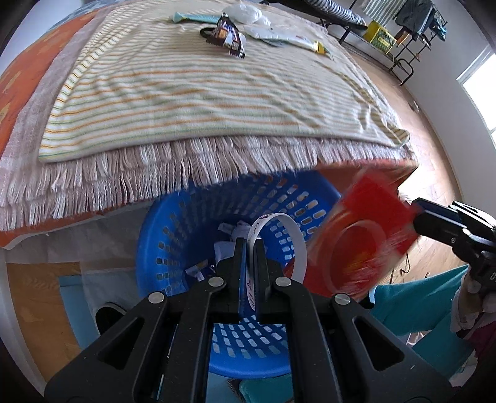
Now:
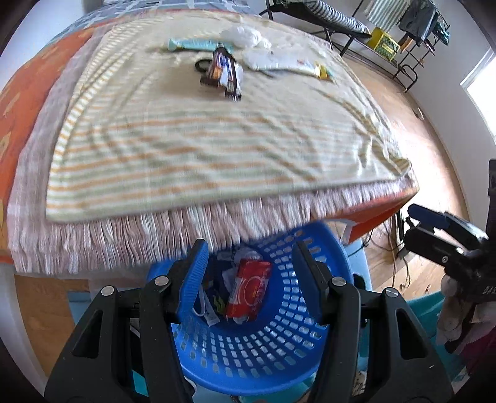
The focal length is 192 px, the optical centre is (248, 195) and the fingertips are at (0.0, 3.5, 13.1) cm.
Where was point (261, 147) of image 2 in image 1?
[265, 95]
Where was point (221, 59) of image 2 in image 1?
[226, 26]
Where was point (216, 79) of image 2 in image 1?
[222, 38]
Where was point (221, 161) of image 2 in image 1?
[227, 102]
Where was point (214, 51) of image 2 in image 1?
[218, 21]
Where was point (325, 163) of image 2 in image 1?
[328, 117]
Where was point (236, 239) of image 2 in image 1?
[243, 170]
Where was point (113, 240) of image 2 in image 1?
[107, 175]
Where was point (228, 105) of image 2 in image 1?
[232, 61]
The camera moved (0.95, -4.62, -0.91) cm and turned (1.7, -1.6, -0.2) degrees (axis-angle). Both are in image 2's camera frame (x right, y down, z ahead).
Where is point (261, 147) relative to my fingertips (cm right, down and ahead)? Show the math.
Same point in image 1: (265, 95)
Lens distortion: too large to triangulate
Depth by eye ≈ 18.0 cm
Right of the camera ≈ 1.3 cm
Down from the camera ≈ -4.7 cm
Offset = (right, down, depth) - fingertips = (1.3, -4.7, 18.0) - (0.0, 3.5, 13.1) = (1.3, -8.2, 4.9) cm
Between the fingers? no
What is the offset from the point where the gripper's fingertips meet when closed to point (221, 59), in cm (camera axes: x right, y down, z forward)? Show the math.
Same point in image 1: (226, 26)
Lens distortion: too large to triangulate
Depth by eye ≈ 18.1 cm
Right of the camera ≈ -3.2 cm
Down from the camera ≈ -16.0 cm
Offset = (right, down, depth) - fingertips = (-3.2, -16.0, 18.1) - (0.0, 3.5, 13.1) = (-3.2, -19.5, 5.0) cm
Between the fingers? no
